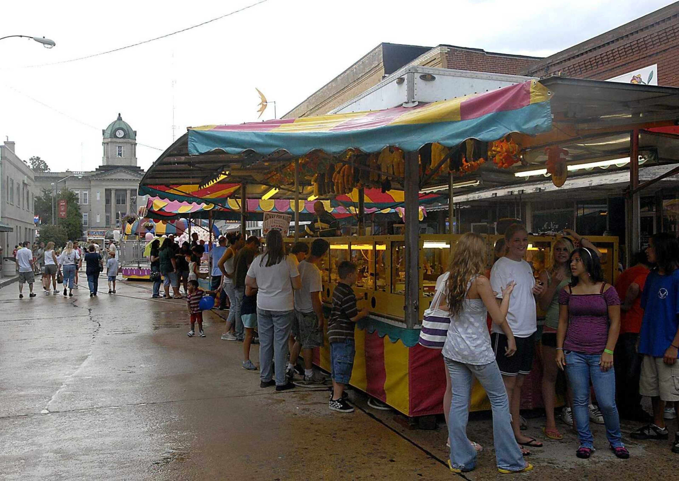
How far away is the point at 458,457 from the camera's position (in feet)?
14.5

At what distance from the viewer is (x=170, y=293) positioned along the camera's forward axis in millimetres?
20172

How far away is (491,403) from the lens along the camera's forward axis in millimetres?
4395

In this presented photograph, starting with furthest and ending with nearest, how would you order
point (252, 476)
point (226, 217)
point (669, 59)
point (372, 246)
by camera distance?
1. point (226, 217)
2. point (669, 59)
3. point (372, 246)
4. point (252, 476)

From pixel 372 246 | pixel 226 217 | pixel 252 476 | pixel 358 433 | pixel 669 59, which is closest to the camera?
pixel 252 476

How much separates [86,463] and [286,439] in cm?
158

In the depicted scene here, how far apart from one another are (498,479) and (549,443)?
1.01m

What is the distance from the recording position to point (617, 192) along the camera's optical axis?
1369cm

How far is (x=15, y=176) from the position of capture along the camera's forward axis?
143 ft

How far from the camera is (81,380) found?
24.4ft

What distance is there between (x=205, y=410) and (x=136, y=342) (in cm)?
476

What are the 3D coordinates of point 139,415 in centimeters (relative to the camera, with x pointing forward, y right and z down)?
(590, -194, 170)

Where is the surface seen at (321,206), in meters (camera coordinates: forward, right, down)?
(8.96, -0.27, -0.50)

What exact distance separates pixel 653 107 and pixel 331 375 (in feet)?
13.1

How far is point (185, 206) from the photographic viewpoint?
16016 millimetres

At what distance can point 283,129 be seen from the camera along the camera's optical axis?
5.47m

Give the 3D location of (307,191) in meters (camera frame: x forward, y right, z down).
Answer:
(11.91, -0.63, -0.96)

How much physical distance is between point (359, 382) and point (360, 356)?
272 millimetres

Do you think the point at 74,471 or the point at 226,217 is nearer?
the point at 74,471

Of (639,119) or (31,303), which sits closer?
(639,119)

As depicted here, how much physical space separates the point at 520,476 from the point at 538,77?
14.3 meters

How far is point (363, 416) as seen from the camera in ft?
19.1

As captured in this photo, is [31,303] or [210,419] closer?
[210,419]
